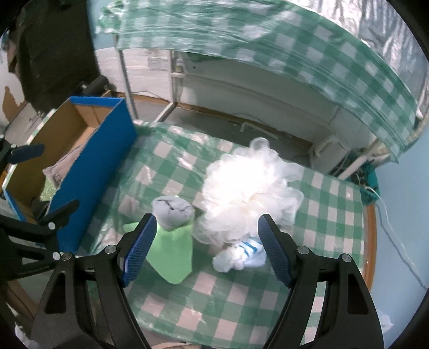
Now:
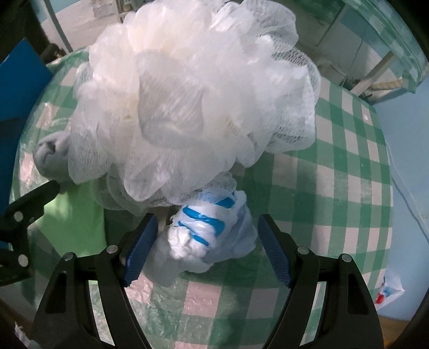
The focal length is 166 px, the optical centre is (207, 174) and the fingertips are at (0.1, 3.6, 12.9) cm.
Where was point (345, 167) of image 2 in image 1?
[324, 230]
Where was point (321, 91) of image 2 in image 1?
[316, 183]
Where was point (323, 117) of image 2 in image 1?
[314, 200]
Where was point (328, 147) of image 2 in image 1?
[314, 219]
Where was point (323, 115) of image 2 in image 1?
[314, 199]
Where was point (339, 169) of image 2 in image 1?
[319, 231]
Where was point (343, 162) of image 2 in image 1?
[323, 227]
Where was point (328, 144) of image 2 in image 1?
[314, 217]
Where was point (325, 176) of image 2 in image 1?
[309, 235]
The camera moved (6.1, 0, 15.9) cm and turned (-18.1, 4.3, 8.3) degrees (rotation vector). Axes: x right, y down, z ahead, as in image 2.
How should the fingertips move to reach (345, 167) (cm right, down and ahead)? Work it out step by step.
Match in image 1: (324, 230)
Lens distortion: too large to triangulate
Depth by eye ≈ 16.6 cm
Right of the camera ≈ 18.5 cm
Down from the camera ≈ -0.9 cm
From the fingertips = (right, down, depth) - fingertips = (18.5, -0.9, 16.6) - (0.1, 3.6, 12.9) = (18.4, -4.5, 3.7) cm
If I closed now, would that point be between the fingertips? no
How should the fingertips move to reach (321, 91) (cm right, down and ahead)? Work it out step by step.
Match in image 1: (316, 183)
Lens distortion: too large to triangulate
Depth by eye ≈ 18.0 cm
Right of the camera ≈ 16.9 cm
Down from the camera ≈ -12.2 cm
From the fingertips = (right, down, depth) - fingertips = (16.9, -12.2, 18.0) - (0.1, 3.6, 12.9) = (16.8, -15.8, 5.1) cm
If I closed now, would that point be between the fingertips? no
